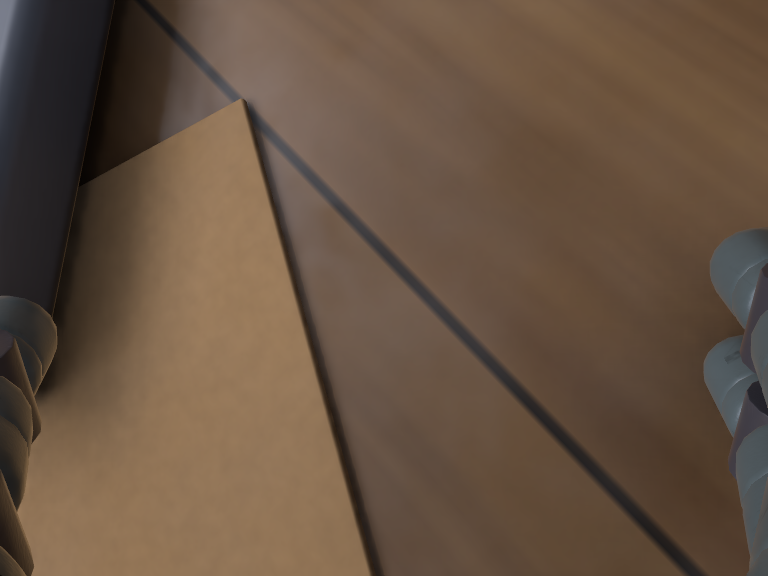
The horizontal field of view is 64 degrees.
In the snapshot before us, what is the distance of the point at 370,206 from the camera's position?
177 mm

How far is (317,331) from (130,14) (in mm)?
143

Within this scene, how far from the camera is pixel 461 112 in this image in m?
0.172

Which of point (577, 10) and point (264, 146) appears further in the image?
point (264, 146)

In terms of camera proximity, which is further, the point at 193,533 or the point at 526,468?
the point at 193,533

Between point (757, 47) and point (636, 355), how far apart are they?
0.079 metres

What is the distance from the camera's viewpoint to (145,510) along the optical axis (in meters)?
0.183

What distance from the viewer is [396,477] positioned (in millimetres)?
161

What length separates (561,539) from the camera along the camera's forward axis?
14.4 centimetres

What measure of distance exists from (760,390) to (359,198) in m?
0.110

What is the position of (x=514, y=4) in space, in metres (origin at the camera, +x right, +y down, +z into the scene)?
(0.036, -0.079, 0.172)

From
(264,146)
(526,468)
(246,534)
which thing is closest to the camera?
(526,468)

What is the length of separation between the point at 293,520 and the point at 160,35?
0.557 ft

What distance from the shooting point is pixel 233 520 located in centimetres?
17.2

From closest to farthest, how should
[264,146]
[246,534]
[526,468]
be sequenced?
[526,468] < [246,534] < [264,146]

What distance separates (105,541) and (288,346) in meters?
0.083

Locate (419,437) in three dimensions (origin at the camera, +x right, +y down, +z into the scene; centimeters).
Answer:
(0.9, 3.9, 16.0)

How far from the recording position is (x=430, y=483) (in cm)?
15.7

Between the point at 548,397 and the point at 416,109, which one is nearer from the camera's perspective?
the point at 548,397

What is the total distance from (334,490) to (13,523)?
0.091 meters

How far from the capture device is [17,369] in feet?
0.349

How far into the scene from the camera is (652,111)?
15.4 cm

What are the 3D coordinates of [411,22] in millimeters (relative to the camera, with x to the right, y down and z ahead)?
(8, -79, 183)
